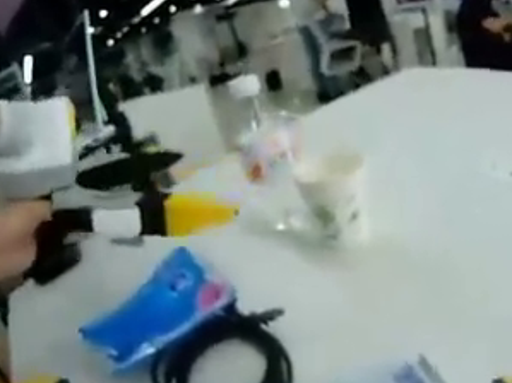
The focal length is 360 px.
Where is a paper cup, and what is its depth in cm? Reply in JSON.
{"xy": [329, 180], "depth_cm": 31.8}
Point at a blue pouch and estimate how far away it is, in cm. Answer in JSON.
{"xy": [185, 293], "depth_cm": 32.1}
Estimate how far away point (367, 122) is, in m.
0.660
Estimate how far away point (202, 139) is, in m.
2.138
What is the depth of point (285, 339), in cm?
28.2
